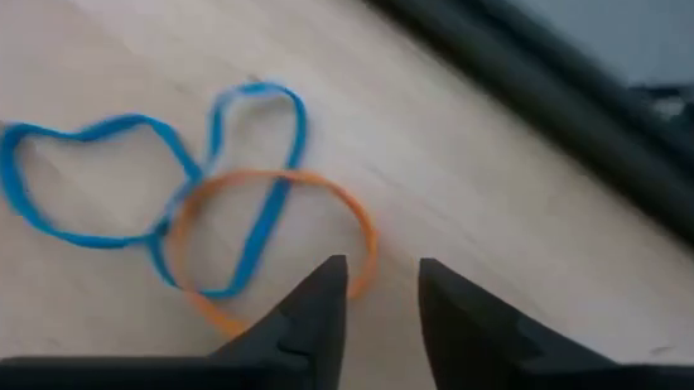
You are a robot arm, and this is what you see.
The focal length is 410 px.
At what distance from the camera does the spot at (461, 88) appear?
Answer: 0.137 metres
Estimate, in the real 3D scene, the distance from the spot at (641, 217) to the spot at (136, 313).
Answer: 0.166 metres
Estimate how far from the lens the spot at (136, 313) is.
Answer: 0.131 metres
